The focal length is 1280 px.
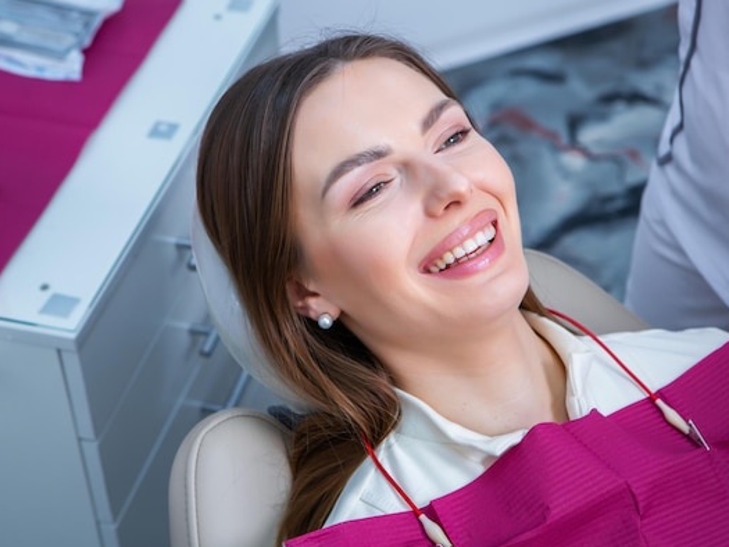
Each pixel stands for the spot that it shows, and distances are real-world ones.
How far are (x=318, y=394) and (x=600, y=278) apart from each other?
1.19m

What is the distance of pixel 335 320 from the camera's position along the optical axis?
4.10ft

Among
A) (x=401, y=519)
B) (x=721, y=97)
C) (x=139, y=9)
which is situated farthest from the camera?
(x=139, y=9)

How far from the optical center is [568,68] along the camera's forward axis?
2766 millimetres

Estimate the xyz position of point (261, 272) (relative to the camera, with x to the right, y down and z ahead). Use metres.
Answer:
(-0.10, 0.00, 1.21)

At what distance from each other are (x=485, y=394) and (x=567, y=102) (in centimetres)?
157

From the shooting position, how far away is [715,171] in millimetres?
1402

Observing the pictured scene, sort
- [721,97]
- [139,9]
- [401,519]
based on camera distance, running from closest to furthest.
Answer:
[401,519]
[721,97]
[139,9]

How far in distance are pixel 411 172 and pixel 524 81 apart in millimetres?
1655

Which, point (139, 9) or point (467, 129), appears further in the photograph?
point (139, 9)

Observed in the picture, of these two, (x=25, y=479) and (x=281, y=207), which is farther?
(x=25, y=479)

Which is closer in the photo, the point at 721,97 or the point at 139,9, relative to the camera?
the point at 721,97

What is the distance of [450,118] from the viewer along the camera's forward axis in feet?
3.90

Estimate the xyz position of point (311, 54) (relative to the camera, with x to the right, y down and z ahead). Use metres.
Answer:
(-0.05, -0.21, 1.22)

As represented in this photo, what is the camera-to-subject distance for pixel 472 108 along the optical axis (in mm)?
2656

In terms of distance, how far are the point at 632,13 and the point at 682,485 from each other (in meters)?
1.93

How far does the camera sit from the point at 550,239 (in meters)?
2.39

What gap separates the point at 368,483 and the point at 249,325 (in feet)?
0.67

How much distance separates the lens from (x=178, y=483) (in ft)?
3.96

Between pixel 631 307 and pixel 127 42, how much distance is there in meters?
0.76

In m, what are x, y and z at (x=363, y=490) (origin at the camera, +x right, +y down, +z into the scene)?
(0.00, 0.20, 1.17)

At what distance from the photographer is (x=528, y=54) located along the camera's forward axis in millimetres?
2803

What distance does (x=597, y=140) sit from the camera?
2.59m
